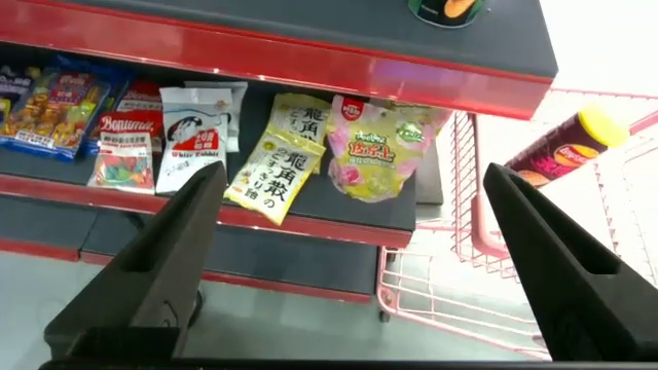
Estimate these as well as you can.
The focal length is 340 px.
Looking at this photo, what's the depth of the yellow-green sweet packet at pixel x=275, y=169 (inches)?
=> It's roughly 26.4 in from the lens.
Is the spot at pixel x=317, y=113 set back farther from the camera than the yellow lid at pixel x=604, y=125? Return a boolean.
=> true
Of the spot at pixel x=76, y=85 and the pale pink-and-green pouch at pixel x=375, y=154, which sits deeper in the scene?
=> The more distant is the spot at pixel x=76, y=85.
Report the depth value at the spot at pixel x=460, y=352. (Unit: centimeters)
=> About 106.4 cm from the camera.
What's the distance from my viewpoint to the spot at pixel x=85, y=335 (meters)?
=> Close to 0.061 m.
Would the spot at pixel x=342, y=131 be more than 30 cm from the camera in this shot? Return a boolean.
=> true
